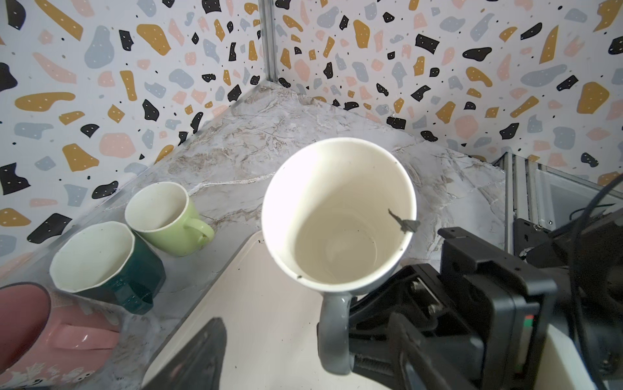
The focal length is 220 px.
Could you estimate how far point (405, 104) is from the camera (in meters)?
0.621

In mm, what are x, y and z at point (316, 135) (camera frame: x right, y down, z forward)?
(23, -170, 572)

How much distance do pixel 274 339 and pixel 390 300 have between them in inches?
9.15

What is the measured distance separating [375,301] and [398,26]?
617 millimetres

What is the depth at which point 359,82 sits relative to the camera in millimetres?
642

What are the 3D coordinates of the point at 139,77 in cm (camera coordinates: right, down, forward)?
(-32.8, -23.1, 42.4)

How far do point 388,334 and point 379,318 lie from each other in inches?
2.36

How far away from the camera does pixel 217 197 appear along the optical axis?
0.450 m

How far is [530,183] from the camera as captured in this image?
0.522 metres

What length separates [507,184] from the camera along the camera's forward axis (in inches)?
20.30

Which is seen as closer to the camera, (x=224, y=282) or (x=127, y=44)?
(x=224, y=282)

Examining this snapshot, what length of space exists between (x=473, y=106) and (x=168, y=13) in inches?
28.05

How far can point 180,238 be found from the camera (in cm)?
32.3

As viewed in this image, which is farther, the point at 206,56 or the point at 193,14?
the point at 206,56

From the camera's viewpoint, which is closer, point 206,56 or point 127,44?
point 127,44

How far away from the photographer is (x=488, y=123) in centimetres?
56.0

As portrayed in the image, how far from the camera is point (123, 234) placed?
0.284 metres
